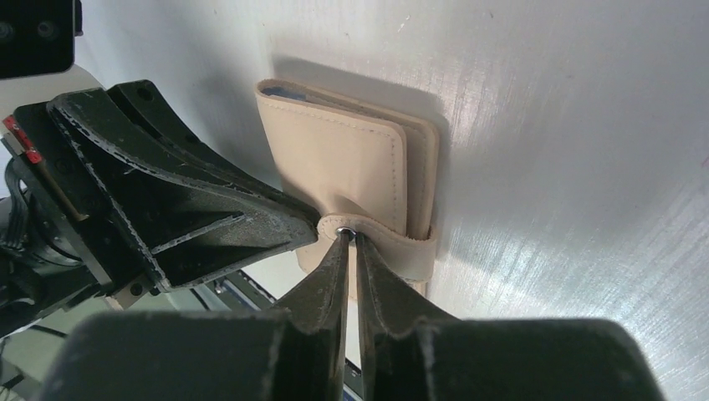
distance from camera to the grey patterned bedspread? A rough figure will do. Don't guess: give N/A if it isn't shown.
N/A

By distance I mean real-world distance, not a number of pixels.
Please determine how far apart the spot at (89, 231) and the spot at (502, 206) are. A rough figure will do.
176 mm.

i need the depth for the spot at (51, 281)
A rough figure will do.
210 mm.

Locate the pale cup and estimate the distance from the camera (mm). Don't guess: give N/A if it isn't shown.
N/A

